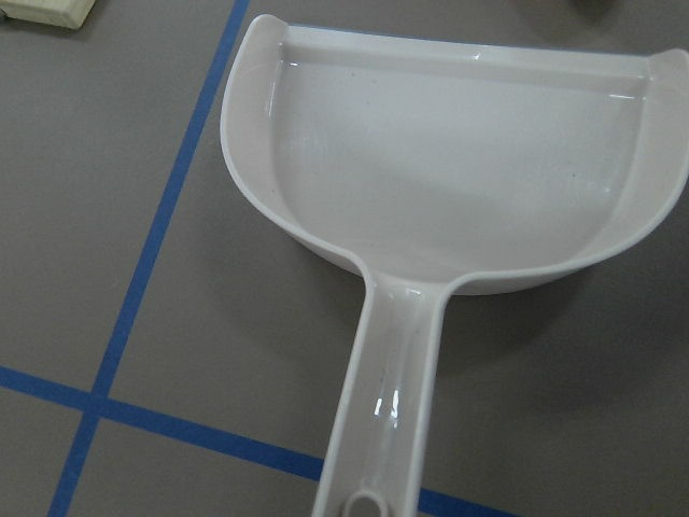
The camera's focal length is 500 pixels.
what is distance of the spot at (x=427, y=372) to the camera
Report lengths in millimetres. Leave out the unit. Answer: 184
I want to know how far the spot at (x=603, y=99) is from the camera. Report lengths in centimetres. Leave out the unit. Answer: 27.2
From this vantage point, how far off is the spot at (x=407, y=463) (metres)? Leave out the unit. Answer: 0.176
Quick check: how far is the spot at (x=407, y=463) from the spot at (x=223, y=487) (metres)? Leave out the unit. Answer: 0.108
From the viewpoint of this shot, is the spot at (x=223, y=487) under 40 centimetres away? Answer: yes
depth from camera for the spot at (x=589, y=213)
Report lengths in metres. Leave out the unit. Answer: 0.254
